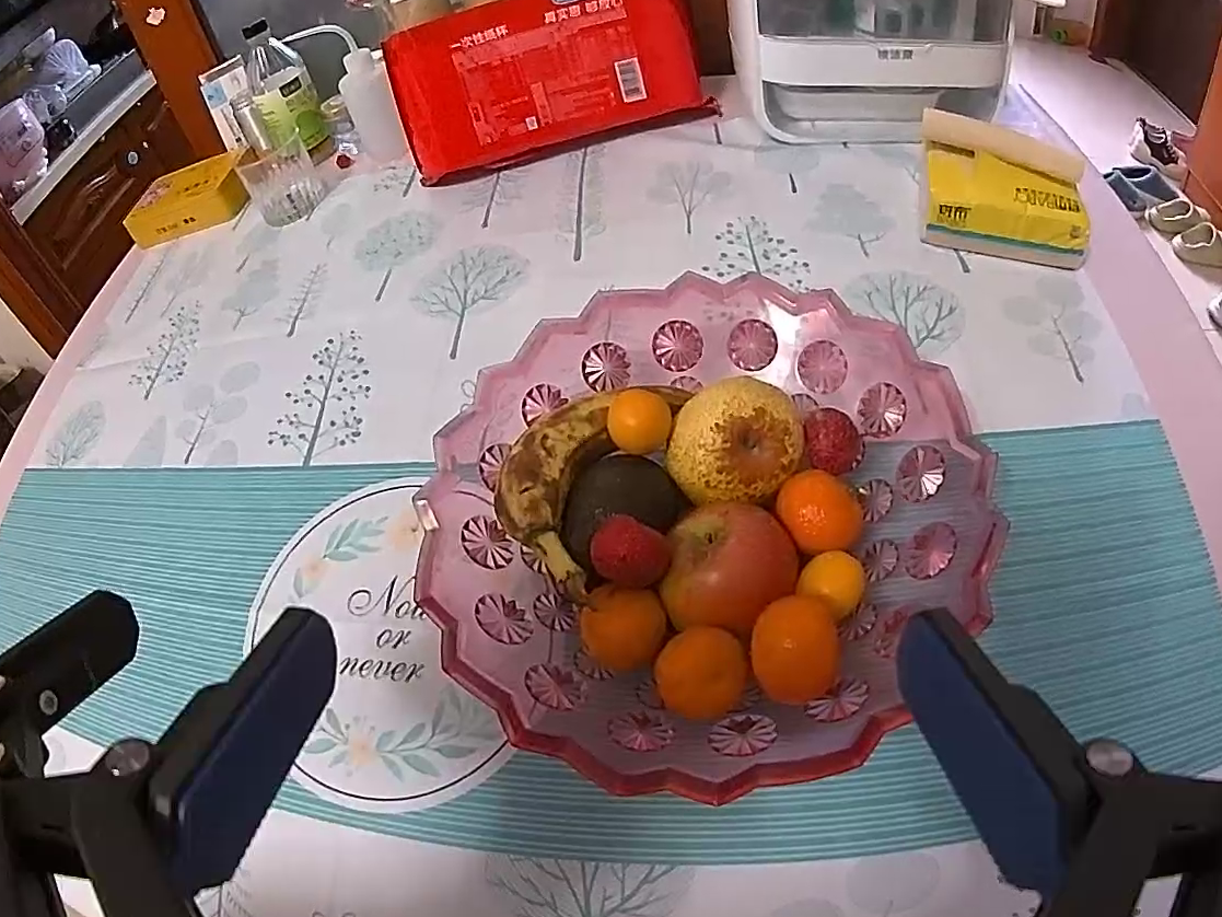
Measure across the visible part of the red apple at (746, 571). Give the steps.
Actual span ≈ 5.9 cm
Opposite edges: (670, 563), (797, 577)
Span in the image = √((797 - 670)² + (577 - 563)²) = 128 px
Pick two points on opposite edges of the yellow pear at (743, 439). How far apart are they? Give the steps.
Actual span ≈ 6.8 cm
Opposite edges: (667, 443), (804, 436)
Span in the image = √((804 - 667)² + (443 - 436)²) = 137 px
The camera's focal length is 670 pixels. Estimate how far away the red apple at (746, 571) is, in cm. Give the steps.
Depth = focal length × actual span / span in the image = 670 × 5.9 / 128 = 30.9 cm
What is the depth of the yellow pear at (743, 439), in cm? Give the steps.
Depth = focal length × actual span / span in the image = 670 × 6.8 / 137 = 33.3 cm
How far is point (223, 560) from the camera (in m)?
0.399
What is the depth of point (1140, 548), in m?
0.301
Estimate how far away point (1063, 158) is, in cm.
39.9
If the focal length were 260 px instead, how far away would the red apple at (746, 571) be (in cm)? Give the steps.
Depth = focal length × actual span / span in the image = 260 × 5.9 / 128 = 12.0 cm
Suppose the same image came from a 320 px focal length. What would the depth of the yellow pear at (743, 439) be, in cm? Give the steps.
Depth = focal length × actual span / span in the image = 320 × 6.8 / 137 = 15.9 cm
